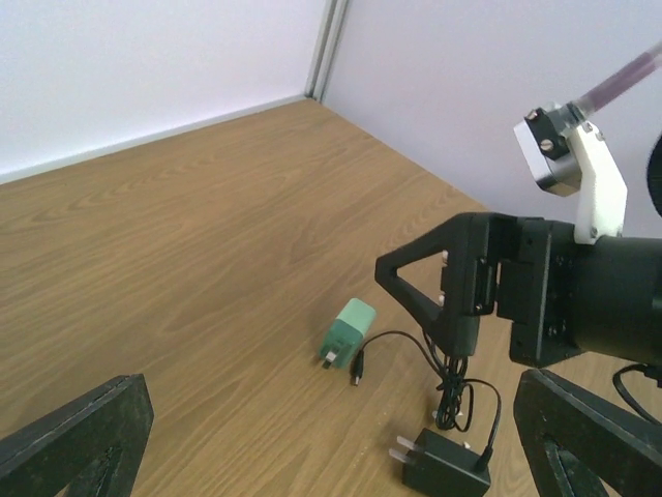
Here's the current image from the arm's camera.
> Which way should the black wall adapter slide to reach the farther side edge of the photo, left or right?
left
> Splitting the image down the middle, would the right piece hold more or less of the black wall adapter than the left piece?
more
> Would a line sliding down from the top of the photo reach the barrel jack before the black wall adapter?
yes
